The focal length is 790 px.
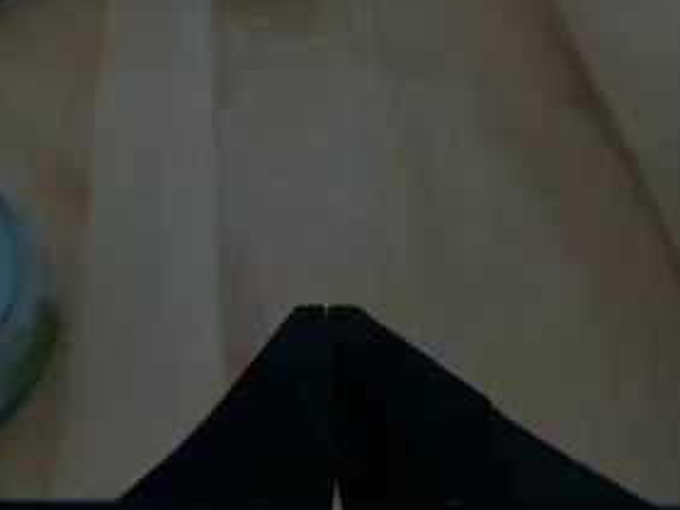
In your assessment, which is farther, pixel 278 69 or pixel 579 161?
pixel 278 69

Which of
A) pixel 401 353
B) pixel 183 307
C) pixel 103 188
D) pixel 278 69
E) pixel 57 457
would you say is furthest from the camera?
pixel 278 69

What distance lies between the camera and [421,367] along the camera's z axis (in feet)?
0.280

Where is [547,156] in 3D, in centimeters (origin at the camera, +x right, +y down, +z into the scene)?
(6.9, -3.4, 27.1)

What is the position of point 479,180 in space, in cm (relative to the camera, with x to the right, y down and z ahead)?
(4.5, -2.5, 26.6)

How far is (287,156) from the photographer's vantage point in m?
0.275

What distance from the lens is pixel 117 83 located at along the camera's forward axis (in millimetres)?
301

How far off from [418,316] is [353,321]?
137mm

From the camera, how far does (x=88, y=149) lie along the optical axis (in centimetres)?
28.0

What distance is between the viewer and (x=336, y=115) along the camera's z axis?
286 mm

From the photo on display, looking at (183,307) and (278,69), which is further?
(278,69)

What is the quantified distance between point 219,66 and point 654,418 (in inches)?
7.68

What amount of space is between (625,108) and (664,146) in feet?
0.068

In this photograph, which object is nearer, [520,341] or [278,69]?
[520,341]

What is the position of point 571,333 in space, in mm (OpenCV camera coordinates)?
(65, 22, 232)

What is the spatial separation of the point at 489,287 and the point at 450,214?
29 mm

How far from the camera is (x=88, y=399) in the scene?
0.730 ft

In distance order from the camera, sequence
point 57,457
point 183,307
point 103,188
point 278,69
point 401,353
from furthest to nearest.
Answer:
1. point 278,69
2. point 103,188
3. point 183,307
4. point 57,457
5. point 401,353

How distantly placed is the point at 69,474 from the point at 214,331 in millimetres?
57

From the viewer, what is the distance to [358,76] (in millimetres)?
298

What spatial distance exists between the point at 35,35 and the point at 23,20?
0.57 inches

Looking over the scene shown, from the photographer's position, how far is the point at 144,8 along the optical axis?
0.329 meters

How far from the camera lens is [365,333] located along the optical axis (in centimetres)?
9.5
